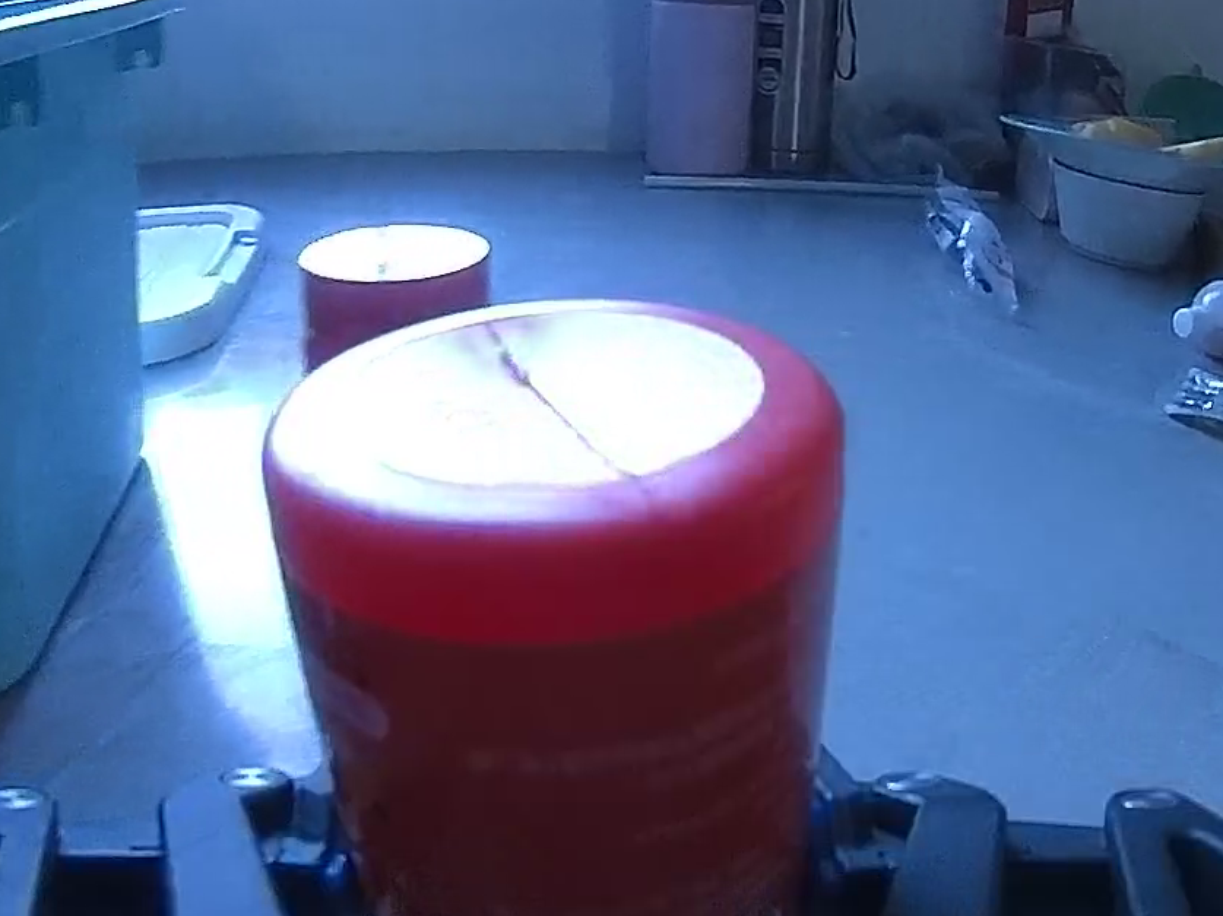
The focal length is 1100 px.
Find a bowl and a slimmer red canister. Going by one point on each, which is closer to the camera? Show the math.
Bowl: pixel (1115, 221), depth ≈ 66.3 cm
Slimmer red canister: pixel (555, 531), depth ≈ 6.4 cm
Depths: 6.4 < 66.3
Closer: slimmer red canister
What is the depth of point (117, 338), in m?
0.34
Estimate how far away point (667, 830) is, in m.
0.07
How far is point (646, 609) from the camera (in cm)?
6.5
